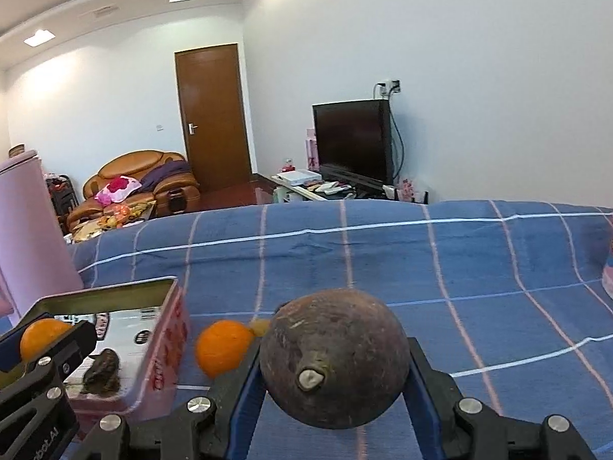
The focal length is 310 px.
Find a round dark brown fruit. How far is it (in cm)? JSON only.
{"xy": [334, 350], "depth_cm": 8.3}
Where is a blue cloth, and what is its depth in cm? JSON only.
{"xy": [501, 297], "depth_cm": 27.0}
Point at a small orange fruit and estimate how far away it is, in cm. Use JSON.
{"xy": [222, 345], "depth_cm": 20.1}
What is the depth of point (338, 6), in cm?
156.8
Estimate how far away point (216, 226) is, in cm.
34.6
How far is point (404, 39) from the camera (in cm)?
125.4
